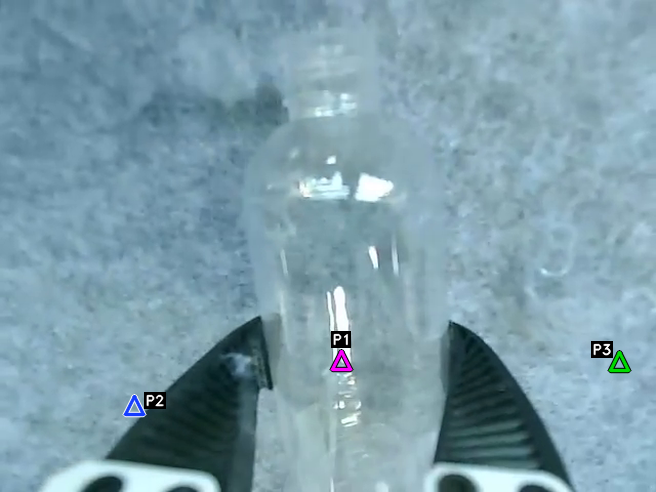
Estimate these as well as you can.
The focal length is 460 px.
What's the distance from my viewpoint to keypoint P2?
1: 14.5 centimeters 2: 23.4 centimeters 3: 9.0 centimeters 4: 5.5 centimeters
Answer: 1
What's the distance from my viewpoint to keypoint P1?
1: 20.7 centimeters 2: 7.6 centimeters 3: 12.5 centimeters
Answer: 3
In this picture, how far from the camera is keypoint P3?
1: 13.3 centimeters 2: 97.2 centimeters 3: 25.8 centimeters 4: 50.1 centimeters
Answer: 1
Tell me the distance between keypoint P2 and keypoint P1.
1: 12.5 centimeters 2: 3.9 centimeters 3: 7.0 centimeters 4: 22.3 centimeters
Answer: 3
